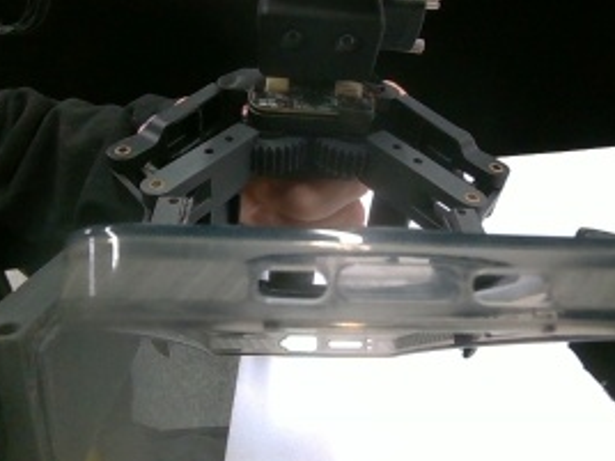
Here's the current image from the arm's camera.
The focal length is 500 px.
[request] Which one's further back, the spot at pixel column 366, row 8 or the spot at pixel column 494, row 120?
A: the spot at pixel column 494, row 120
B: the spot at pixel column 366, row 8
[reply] A
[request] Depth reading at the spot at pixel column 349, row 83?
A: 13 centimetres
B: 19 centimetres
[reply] B
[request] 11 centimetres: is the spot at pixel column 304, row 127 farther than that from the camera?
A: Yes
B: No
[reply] A
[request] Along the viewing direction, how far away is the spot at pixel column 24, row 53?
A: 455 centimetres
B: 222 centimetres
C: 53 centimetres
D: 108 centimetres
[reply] D
